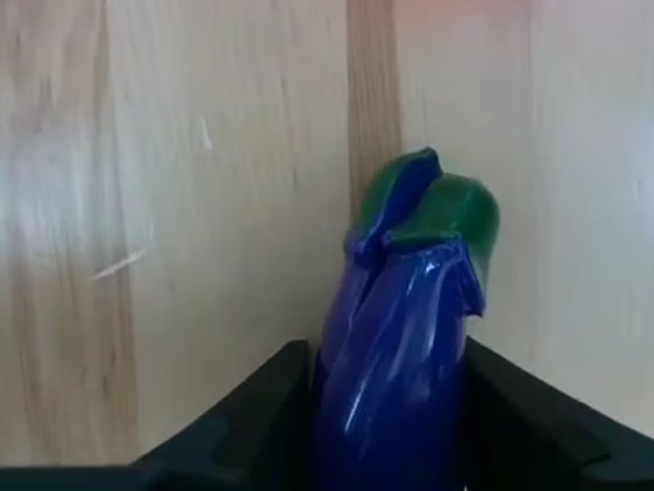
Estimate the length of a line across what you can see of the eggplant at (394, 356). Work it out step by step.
Physical size: about 2.5 cm
Edge pixels: (319, 347), (463, 366)
Size in pixels = sqrt((463 - 319)^2 + (366 - 347)^2) = 145 px
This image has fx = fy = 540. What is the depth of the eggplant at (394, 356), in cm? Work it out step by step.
Distance = focal length * physical size / size in pixels = 540 * 2.5 / 145 = 9.3 cm
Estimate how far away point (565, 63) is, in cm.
11.4
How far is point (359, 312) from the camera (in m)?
0.090
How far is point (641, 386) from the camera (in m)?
0.130
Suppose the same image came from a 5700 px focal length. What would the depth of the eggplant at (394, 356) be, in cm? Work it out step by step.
Distance = focal length * physical size / size in pixels = 5700 * 2.5 / 145 = 98.3 cm
